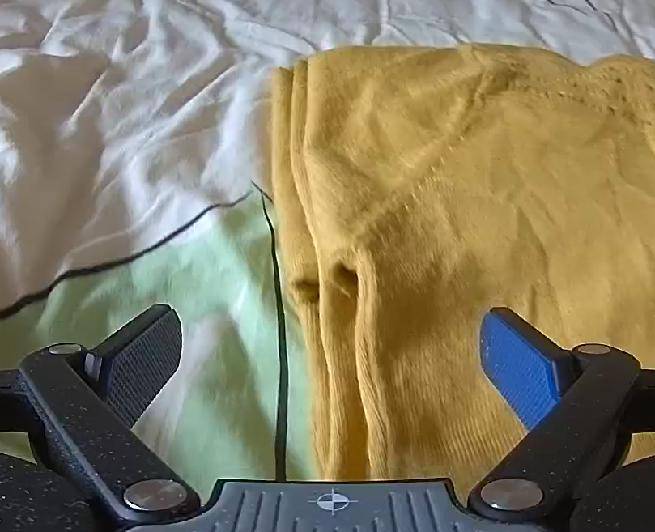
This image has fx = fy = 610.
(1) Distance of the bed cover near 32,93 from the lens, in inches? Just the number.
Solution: 11.0
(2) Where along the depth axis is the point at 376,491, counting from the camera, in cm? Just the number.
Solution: 6.5
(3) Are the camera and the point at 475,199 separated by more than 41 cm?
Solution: No.
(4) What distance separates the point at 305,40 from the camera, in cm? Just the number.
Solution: 34.2
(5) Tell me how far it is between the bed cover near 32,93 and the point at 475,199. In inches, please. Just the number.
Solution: 9.0
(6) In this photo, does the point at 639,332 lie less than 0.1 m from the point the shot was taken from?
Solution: No.
